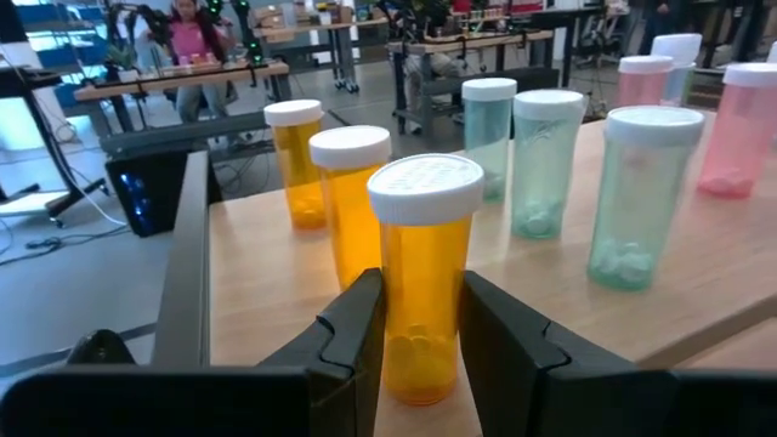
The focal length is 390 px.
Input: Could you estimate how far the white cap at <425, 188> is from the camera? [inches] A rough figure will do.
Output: Looks like 3 inches.
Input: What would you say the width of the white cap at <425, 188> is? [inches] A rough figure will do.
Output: About 1 inch, judging by the image.
